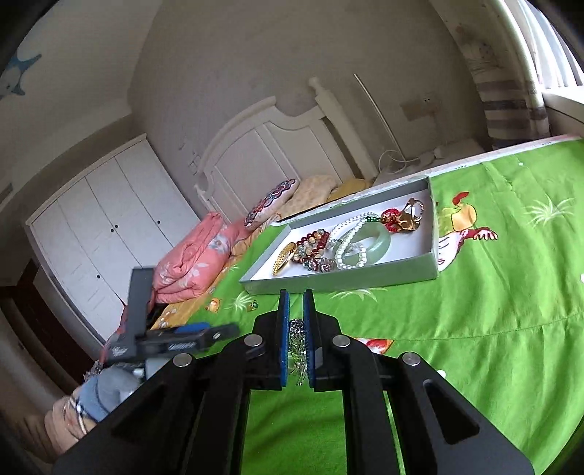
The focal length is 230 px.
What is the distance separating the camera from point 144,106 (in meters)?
1.717

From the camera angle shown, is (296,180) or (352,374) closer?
(352,374)

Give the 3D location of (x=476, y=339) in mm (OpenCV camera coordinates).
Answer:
(124, 66, 105)

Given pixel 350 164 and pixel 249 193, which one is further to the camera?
pixel 249 193

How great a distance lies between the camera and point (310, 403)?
5.70 inches

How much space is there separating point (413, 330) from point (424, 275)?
5.4 cm

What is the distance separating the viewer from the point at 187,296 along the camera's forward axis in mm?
1134

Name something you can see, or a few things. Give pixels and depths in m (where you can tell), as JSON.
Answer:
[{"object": "pearl necklace", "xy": [347, 243]}, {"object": "shallow grey box", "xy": [343, 280], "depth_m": 0.230}, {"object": "jade bangle", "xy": [372, 241]}]

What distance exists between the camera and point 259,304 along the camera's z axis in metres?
0.324

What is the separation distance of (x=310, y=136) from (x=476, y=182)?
996 mm

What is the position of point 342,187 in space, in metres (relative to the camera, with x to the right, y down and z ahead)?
(0.247, -0.275, 1.097)

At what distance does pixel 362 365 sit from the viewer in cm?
6.0

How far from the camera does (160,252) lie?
203.7 cm

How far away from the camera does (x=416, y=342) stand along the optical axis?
0.139 meters

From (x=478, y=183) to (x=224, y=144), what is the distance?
1533mm

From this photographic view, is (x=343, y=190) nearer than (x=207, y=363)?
No

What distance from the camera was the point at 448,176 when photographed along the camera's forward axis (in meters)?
0.297

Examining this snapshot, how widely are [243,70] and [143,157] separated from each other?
1.670m
